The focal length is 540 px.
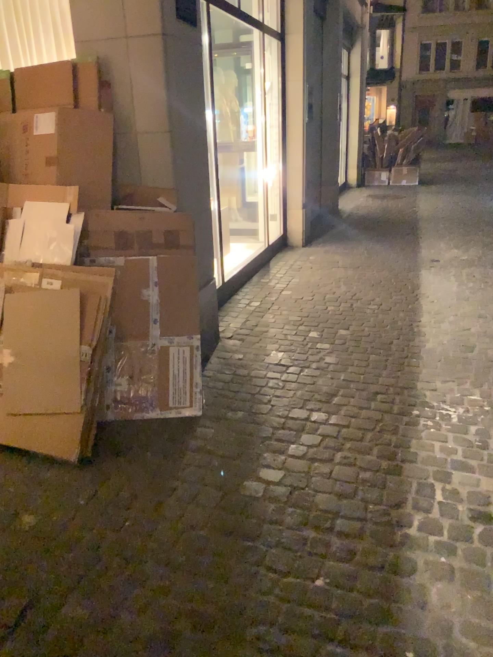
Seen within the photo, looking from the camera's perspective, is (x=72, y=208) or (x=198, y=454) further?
(x=72, y=208)

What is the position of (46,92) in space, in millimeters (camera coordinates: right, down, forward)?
(-1042, -1198, 2842)

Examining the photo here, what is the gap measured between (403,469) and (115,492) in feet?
3.87

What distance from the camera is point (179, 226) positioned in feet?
9.07

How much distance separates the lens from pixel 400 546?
73.0 inches

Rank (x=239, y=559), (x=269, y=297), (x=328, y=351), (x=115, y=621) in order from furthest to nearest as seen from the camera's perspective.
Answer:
(x=269, y=297), (x=328, y=351), (x=239, y=559), (x=115, y=621)

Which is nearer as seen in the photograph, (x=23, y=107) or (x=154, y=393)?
(x=154, y=393)

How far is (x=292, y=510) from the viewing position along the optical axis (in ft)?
6.69

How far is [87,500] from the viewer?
211 centimetres

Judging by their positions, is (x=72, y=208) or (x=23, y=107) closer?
(x=72, y=208)

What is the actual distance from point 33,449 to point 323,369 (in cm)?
164

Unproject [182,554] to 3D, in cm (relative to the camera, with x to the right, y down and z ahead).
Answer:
(-21, 79, 184)

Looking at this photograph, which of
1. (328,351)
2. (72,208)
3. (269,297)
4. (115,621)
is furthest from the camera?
(269,297)

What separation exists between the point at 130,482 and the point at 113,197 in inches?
58.2

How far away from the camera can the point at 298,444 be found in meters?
2.46

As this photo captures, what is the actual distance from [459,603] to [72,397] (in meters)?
1.63

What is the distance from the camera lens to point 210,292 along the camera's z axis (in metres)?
3.49

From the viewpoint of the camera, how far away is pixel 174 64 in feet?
9.03

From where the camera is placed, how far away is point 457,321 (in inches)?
155

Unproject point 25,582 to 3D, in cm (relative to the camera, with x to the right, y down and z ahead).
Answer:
(-70, 83, 173)

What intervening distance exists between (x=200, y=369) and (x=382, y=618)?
5.91ft

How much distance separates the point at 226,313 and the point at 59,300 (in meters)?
1.96

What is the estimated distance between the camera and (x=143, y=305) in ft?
8.86
